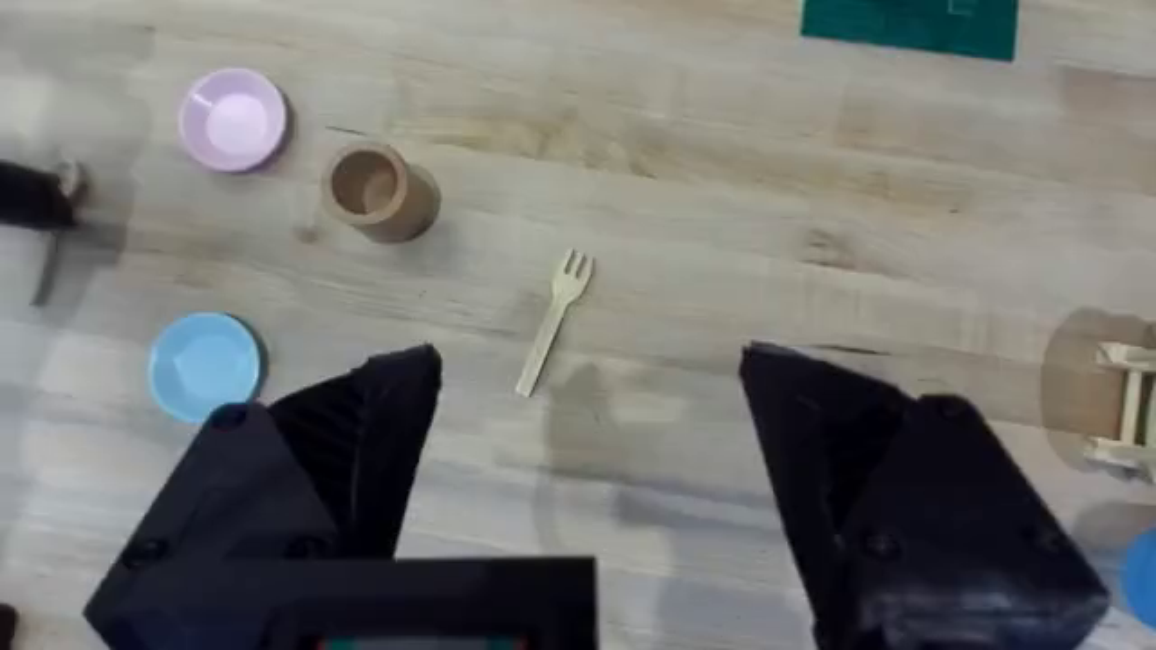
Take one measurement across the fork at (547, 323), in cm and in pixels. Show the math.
Physical size ≈ 11.0 cm
Opposite edges: (515, 389), (583, 253)
Size in the image = sqrt((583 - 515)^2 + (389 - 253)^2) = 152 px
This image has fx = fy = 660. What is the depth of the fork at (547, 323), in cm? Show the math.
Distance = focal length * physical size / size in the image = 660 * 11.0 / 152 = 47.8 cm
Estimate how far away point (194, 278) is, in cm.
48.7
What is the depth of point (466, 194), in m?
0.49
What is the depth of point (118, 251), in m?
0.49
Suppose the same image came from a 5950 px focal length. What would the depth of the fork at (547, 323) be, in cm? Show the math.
Distance = focal length * physical size / size in the image = 5950 * 11.0 / 152 = 430.6 cm
